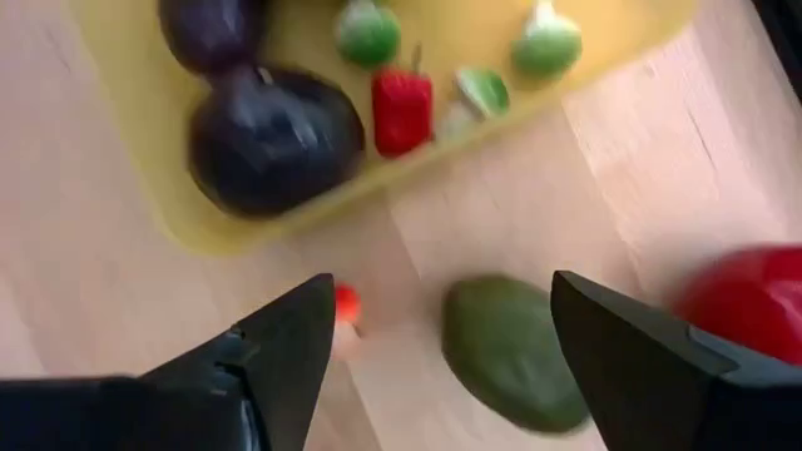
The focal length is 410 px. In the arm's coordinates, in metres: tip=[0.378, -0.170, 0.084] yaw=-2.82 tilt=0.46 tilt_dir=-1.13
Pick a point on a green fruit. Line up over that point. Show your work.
Green fruit: at (508, 351)
Going straight down, the gripper lands at: (433, 281)
Gap right in the image: about 0.027 m
Gap up in the image: about -0.024 m
Image right, in the arm's axes = (cos(yaw), sin(yaw)) = (cos(-2.82), sin(-2.82)) = (-0.949, -0.316)
Image up, in the arm's axes = (-sin(yaw), cos(yaw)) = (0.316, -0.949)
Move = gap right * image right + gap up * image up = 0.027 * (-0.949, -0.316) + (-0.024) * (0.316, -0.949) = (-0.033, 0.014) m
Target = tip + move = (0.378, -0.170) + (-0.033, 0.014) = (0.345, -0.156) m
Length of the move = sqrt((-0.033)^2 + 0.014^2) = 0.036 m
Lined up already (within 0.02 m)? 0.036 >= 0.02, so no
